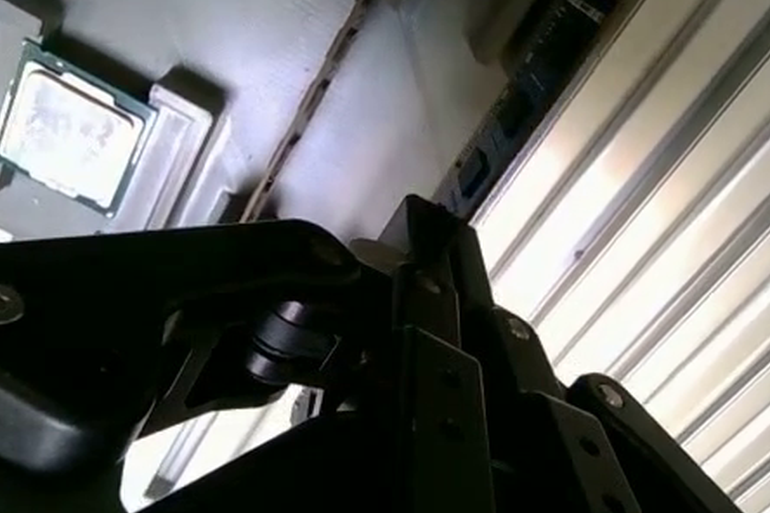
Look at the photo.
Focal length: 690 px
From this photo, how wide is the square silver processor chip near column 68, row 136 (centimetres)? approx. 3.5 centimetres
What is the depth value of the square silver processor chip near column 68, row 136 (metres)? approx. 0.185 metres
